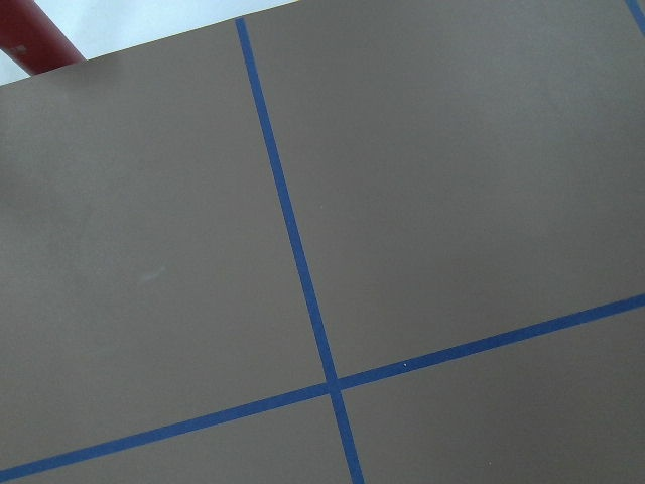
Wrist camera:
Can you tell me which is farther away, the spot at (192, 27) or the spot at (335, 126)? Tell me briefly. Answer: I think the spot at (192, 27).
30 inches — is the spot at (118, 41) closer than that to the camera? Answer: yes
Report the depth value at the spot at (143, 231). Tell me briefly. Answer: It's roughly 18.3 inches from the lens.
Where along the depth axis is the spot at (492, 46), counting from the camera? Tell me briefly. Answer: The camera is 19.1 inches from the spot at (492, 46).
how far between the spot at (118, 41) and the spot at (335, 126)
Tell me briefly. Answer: I get 14.8 inches.
